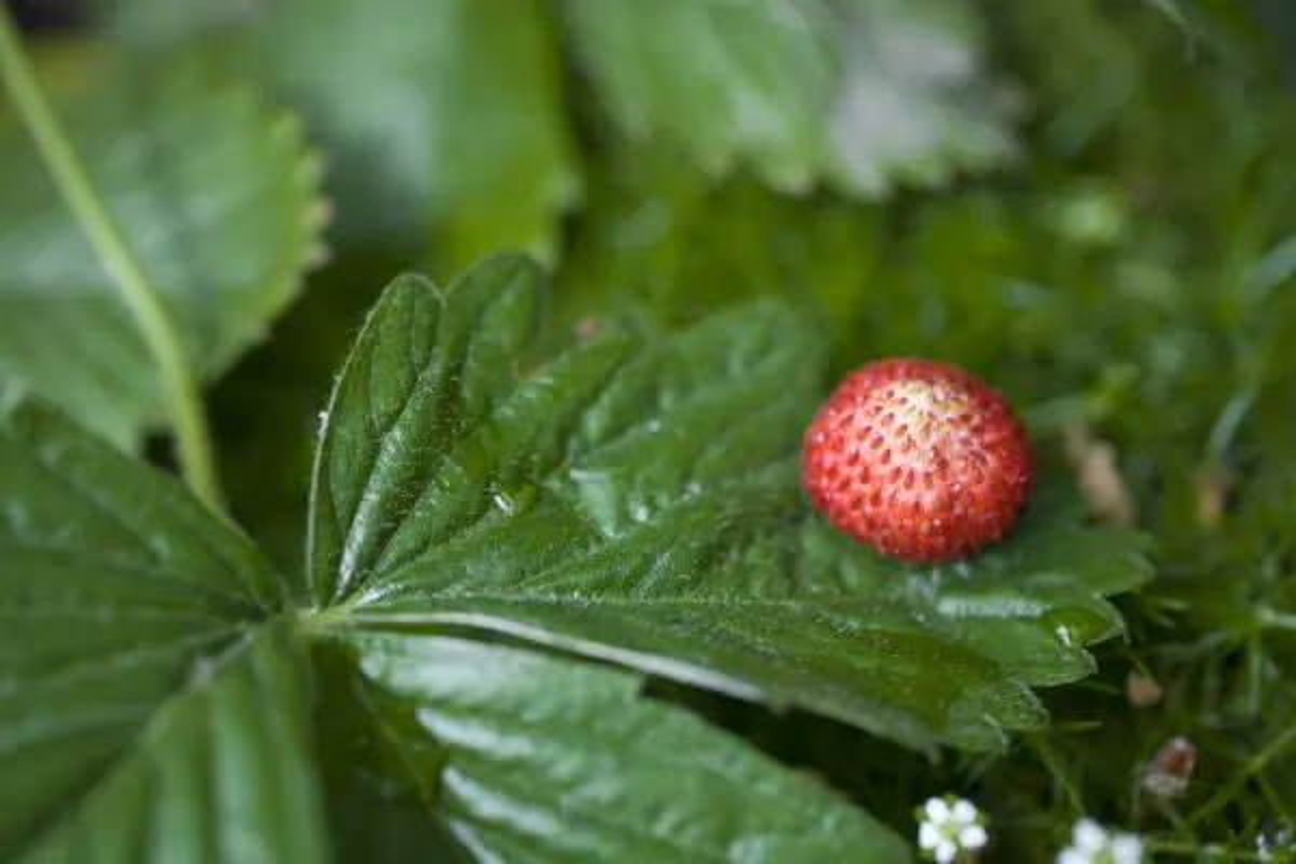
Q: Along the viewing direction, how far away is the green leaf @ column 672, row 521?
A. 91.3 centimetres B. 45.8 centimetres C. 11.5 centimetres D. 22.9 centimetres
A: C
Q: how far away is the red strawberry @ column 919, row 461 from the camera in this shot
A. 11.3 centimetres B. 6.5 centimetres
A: A
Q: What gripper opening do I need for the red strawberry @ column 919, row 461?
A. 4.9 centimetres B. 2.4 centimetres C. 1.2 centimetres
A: C
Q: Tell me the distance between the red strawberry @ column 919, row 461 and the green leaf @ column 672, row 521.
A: 1.3 centimetres.
